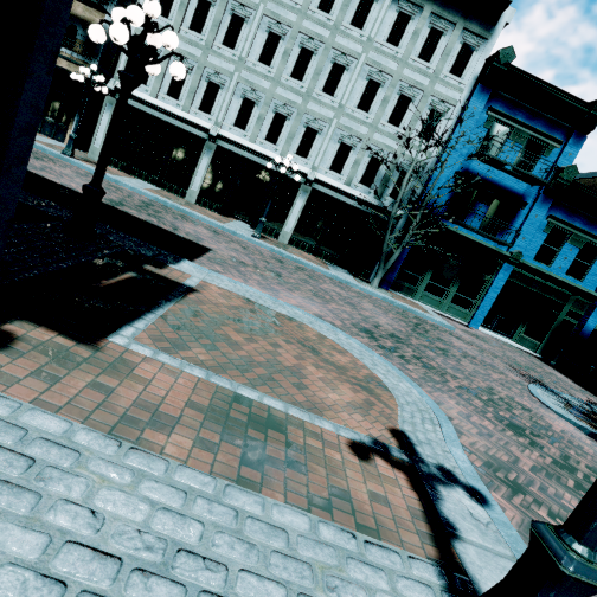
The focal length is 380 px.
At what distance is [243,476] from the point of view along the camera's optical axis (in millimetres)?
2739

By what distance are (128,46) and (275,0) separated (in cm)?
1480

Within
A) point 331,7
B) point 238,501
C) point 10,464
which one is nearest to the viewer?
point 10,464

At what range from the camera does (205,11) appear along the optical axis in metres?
16.5

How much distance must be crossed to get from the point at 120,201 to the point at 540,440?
11958mm

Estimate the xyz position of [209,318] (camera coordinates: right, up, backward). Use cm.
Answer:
(-125, -27, -524)

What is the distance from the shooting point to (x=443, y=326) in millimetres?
16148

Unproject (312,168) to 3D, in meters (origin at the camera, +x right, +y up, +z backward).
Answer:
(0.62, 6.22, -18.03)

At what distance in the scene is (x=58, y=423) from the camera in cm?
239

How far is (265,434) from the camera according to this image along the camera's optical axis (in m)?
3.35

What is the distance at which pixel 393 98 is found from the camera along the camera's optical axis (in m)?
17.6

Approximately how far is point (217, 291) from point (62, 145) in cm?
1683

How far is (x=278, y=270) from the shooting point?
1188 centimetres

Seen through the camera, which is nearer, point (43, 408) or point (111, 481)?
point (111, 481)

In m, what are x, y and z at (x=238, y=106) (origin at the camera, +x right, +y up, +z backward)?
(-2.84, 9.05, -17.42)

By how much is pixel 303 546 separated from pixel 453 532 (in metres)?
1.51

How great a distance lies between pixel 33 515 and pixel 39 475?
247 millimetres

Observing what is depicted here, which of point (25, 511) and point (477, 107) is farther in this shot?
point (477, 107)

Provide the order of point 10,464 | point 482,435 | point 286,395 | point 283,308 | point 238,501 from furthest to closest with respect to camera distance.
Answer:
point 283,308, point 482,435, point 286,395, point 238,501, point 10,464

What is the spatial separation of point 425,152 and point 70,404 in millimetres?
17016

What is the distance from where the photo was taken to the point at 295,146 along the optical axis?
706 inches

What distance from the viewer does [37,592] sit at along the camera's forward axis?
61.3 inches

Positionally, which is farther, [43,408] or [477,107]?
[477,107]
